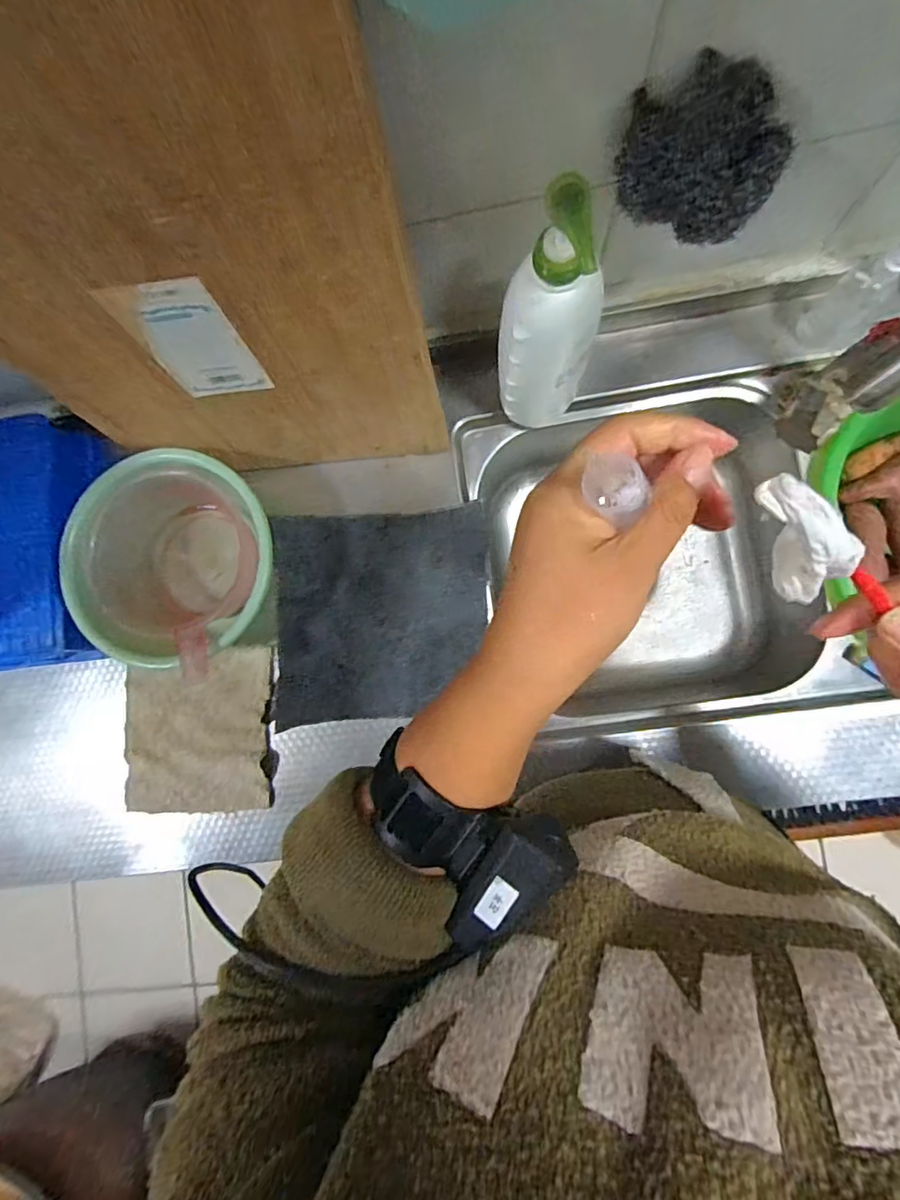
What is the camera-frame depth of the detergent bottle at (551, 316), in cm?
46.1
